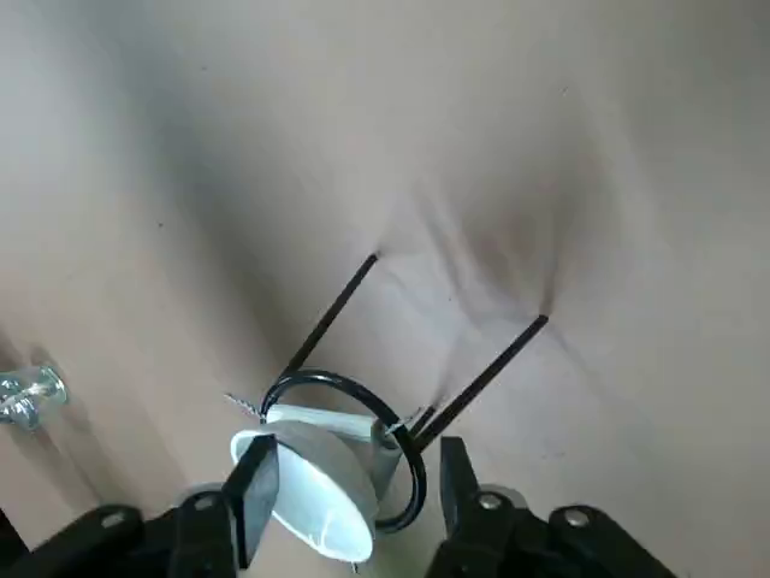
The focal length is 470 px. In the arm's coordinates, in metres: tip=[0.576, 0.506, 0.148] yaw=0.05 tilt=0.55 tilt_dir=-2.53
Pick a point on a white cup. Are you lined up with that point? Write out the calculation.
White cup: pixel (315, 491)
Going straight down, the gripper lands at: (486, 297)
Offset right in the image ≈ -0.014 m
Offset up in the image ≈ -0.015 m
Image right, in the arm's axes = (cos(yaw), sin(yaw)) = (cos(0.05), sin(0.05)) = (0.999, 0.050)
Image up, in the arm's axes = (-sin(yaw), cos(yaw)) = (-0.050, 0.999)
Move = offset right × image right + offset up × image up = -0.014 × (0.999, 0.050) + (-0.015) × (-0.050, 0.999) = (-0.013, -0.016) m
Goal = tip + move = (0.576, 0.506) + (-0.013, -0.016) = (0.563, 0.490) m
Length of the move = √((-0.013)² + (-0.016)²) = 0.021 m
Lined up (within 0.02 m)? 0.021 ≥ 0.02, so no
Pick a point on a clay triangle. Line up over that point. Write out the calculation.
Clay triangle: pixel (318, 419)
Going straight down, the gripper lands at: (486, 297)
Offset right in the image ≈ -0.031 m
Offset up in the image ≈ -0.009 m
Image right, in the arm's axes = (cos(yaw), sin(yaw)) = (cos(0.05), sin(0.05)) = (0.999, 0.050)
Image up, in the arm's axes = (-sin(yaw), cos(yaw)) = (-0.050, 0.999)
Move = offset right × image right + offset up × image up = -0.031 × (0.999, 0.050) + (-0.009) × (-0.050, 0.999) = (-0.031, -0.011) m
Goal = tip + move = (0.576, 0.506) + (-0.031, -0.011) = (0.545, 0.495) m
Length of the move = √((-0.031)² + (-0.011)²) = 0.033 m
Lined up already (within 0.02 m)? 0.033 ≥ 0.02, so no
